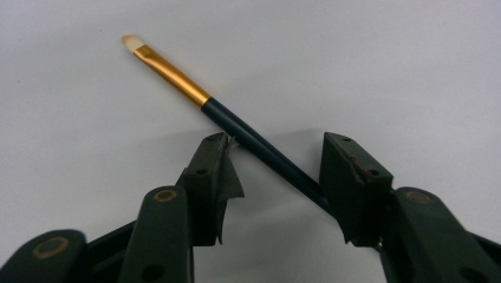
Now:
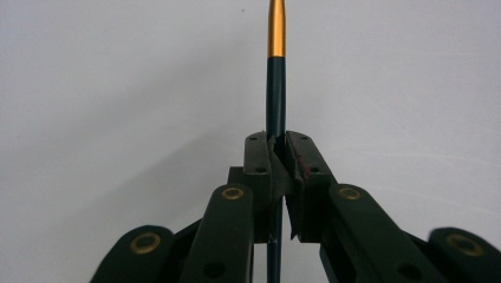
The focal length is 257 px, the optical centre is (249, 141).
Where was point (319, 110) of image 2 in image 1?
[445, 161]
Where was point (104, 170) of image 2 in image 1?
[117, 161]
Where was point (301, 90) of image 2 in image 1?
[429, 122]
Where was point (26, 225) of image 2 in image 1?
[12, 204]
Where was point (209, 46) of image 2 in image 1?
[308, 14]
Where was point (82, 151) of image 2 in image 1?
[94, 127]
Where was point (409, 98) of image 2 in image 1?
out of view
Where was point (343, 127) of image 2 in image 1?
[472, 199]
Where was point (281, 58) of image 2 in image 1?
moved
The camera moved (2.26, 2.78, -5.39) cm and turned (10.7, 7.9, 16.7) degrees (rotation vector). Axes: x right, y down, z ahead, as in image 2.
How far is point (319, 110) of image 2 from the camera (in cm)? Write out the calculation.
Match in image 1: (445, 161)
Lens distortion: small
With the camera's turn undone = (445, 161) rotated by (-10.7, -7.9, -16.7) degrees = (400, 157)
Shift in x = 400 − 319 = 81 px
Pixels from centre = 400 − 249 = 151 px
Depth = (focal length × move right − pixels from centre × move ahead) / shift = (257 × 2.26 − 151 × (-5.39)) / 81 = (580.82 − (-813.89)) / 81 = 1394.71 / 81 = 17.2 cm
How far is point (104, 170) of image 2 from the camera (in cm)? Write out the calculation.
Match in image 1: (117, 161)
Lens distortion: small
With the camera's turn undone = (117, 161) rotated by (-10.7, -7.9, -16.7) degrees = (82, 263)
Shift in y = 263 − 170 = 93 px
Pixels from centre = 263 − 141 = 122 px
Depth = (focal length × move down − pixels from centre × move ahead) / shift = (257 × 2.78 − 122 × (-5.39)) / 93 = (714.46 − (-657.58)) / 93 = 1372.04 / 93 = 14.8 cm
